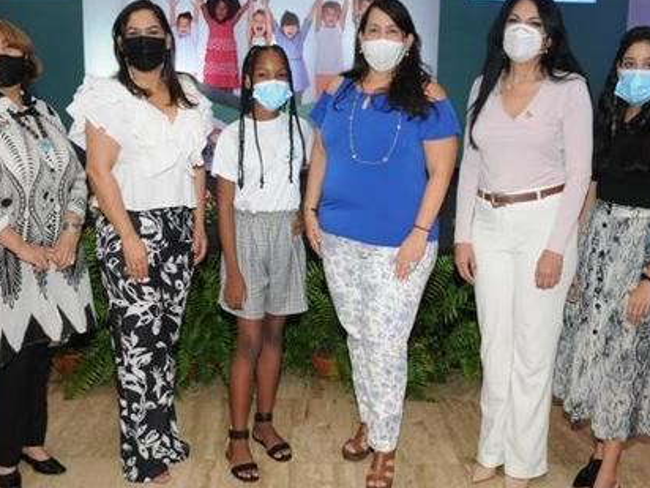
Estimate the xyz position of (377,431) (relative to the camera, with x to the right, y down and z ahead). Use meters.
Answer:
(0.19, 0.68, 2.92)

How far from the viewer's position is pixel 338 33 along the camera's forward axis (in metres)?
7.86

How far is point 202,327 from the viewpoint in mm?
3904

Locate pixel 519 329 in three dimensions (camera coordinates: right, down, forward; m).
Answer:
(0.67, 0.29, 2.79)

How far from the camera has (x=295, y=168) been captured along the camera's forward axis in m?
2.88

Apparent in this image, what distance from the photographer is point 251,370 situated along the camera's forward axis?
3.00m

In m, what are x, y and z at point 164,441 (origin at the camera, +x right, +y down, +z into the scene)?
(-0.61, 0.75, 3.04)

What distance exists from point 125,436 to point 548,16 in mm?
2082

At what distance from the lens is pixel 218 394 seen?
12.6 feet

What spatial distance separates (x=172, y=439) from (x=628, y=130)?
78.8 inches

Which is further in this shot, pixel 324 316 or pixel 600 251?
pixel 324 316

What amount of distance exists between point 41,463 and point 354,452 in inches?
47.4

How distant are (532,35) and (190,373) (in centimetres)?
229

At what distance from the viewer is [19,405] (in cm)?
287

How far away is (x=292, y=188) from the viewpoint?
2.89 metres

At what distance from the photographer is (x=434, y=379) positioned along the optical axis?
406 cm

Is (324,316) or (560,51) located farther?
(324,316)

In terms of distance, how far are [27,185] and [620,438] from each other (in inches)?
86.9

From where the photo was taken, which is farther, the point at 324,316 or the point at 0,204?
the point at 324,316

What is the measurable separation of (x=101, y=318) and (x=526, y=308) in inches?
83.5

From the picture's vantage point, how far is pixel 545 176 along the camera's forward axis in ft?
8.79
